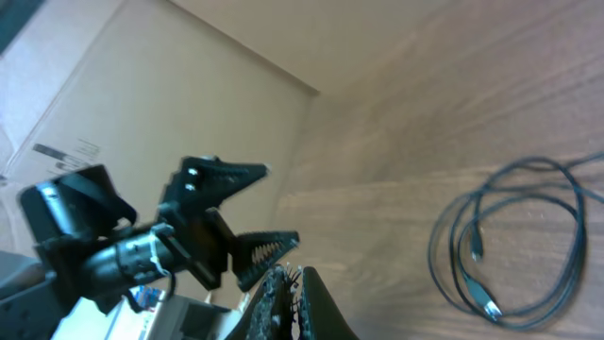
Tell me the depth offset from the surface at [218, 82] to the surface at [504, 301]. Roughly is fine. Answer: about -69cm
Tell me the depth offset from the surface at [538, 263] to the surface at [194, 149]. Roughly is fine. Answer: about 64cm
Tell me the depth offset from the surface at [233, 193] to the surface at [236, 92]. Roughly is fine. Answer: about 77cm
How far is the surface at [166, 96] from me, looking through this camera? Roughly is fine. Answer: about 93cm
